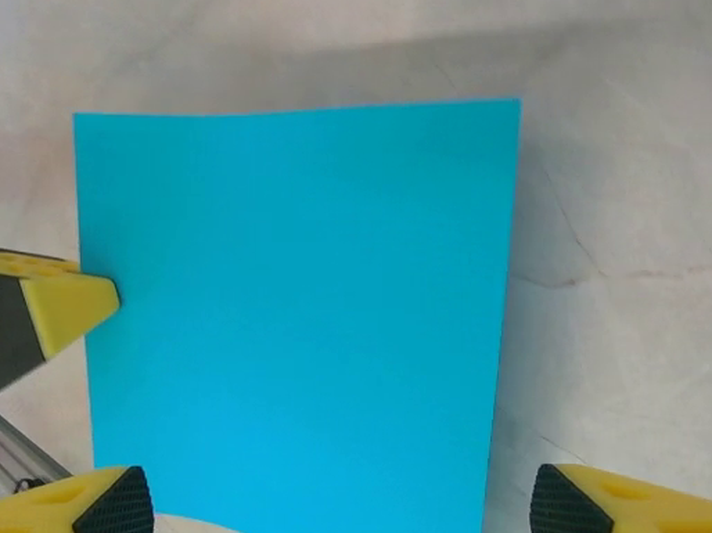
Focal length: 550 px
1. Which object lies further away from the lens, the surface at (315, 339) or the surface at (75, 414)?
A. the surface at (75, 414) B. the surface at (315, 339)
A.
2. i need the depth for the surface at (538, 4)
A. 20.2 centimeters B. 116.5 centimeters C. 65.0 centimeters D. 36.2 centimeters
A.
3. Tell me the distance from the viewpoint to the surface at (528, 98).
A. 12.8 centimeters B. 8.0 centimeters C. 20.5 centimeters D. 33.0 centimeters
C.
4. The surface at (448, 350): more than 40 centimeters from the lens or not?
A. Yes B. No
B.
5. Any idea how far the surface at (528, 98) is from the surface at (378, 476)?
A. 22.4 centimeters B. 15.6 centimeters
B.
